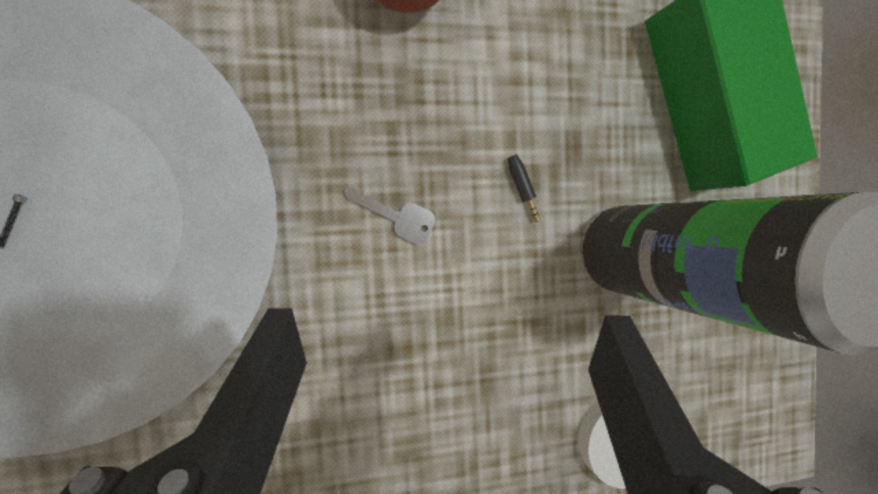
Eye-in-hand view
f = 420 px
Q1. Is the plug @ 523,184 located on the left relative to the gripper in this image?
[A] No
[B] Yes
A1. A

Q2. Is the can @ 751,262 located on the left relative to the gripper in this image?
[A] Yes
[B] No
A2. B

Q3. Is the bolt @ 11,218 located on the left relative to the gripper in this image?
[A] No
[B] Yes
A3. B

